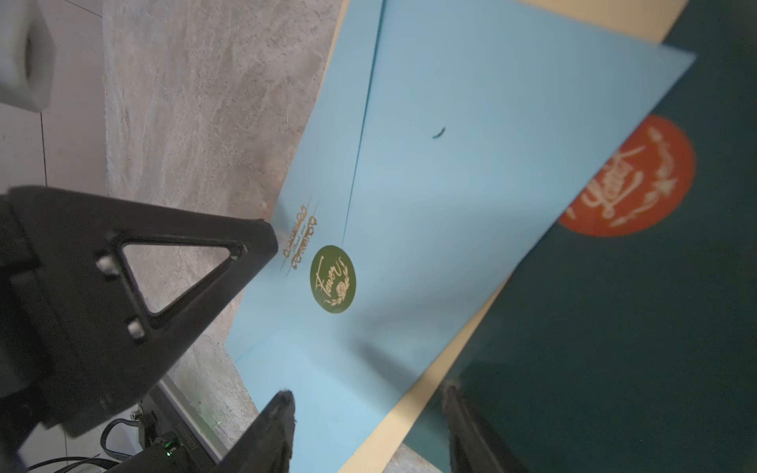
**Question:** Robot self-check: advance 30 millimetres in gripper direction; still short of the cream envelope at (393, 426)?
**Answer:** No.

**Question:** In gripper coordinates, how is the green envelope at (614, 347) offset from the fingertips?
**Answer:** Right: 72 millimetres; up: 30 millimetres; back: 5 millimetres.

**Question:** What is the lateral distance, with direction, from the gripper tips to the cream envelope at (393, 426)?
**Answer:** Right: 11 millimetres.

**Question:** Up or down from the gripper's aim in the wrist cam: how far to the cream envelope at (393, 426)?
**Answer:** Down: 34 millimetres.

